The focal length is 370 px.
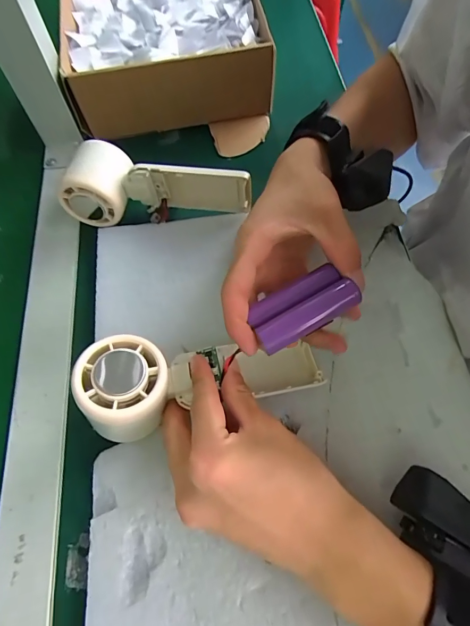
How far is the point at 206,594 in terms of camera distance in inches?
8.73

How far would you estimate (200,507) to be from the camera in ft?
0.591

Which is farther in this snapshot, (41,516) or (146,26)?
(146,26)

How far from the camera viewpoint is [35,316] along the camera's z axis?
12.34 inches

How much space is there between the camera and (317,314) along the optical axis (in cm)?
21.6

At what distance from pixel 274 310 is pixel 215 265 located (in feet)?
0.368

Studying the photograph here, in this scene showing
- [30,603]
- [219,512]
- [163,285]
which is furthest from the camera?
[163,285]

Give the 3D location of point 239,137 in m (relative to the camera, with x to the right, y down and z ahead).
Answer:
(0.005, -0.185, 0.389)

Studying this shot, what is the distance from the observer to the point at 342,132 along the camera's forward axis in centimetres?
28.6

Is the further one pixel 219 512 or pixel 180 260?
pixel 180 260

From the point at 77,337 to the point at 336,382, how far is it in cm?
21.1

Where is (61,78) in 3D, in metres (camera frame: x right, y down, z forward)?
(-0.156, -0.212, 0.332)

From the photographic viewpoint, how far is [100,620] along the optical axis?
215 mm

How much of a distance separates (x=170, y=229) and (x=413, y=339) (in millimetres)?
226

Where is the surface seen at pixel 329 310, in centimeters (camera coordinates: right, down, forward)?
(5.6, -0.1, 21.6)

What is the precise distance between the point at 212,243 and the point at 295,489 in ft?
0.708

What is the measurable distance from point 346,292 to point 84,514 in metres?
0.226

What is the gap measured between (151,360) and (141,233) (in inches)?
5.69

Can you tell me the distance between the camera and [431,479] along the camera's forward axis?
218 mm

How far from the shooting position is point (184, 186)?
31.7 centimetres

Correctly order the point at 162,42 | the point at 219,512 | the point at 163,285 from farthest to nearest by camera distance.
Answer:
the point at 162,42 → the point at 163,285 → the point at 219,512

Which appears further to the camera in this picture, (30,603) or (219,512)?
(30,603)

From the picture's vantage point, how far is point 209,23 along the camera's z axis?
39.0 centimetres
